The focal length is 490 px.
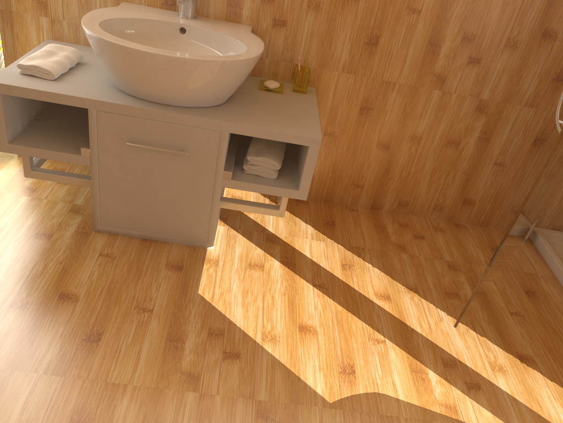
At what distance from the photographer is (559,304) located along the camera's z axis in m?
2.12

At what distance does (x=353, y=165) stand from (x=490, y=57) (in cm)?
74

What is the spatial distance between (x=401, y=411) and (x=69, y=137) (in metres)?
1.53

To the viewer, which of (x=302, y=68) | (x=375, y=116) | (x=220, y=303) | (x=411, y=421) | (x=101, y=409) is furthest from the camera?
(x=375, y=116)

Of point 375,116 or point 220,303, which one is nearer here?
point 220,303

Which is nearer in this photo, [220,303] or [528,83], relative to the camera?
[220,303]

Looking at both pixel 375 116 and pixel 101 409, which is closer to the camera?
pixel 101 409

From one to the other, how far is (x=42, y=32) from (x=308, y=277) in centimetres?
148

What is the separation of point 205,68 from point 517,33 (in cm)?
130

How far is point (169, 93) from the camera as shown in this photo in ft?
5.43

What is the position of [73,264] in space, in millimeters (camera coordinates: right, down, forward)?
(-763, 195, 1793)

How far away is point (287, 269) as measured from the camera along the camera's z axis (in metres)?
1.99

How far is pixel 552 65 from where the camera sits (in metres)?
2.06

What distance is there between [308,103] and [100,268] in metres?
1.03

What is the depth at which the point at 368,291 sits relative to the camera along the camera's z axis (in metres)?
1.97

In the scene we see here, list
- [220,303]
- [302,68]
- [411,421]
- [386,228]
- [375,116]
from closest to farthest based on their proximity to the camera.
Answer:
[411,421], [220,303], [302,68], [375,116], [386,228]

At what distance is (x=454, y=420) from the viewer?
60.8 inches

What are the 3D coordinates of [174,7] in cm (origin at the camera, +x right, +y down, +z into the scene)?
(-43, -81, 194)

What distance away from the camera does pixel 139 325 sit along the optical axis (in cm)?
162

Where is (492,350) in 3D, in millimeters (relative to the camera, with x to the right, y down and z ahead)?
(790, 518, 1827)

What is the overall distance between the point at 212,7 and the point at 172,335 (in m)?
1.26

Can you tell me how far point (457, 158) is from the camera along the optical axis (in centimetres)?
232

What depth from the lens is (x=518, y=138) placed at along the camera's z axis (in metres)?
2.25
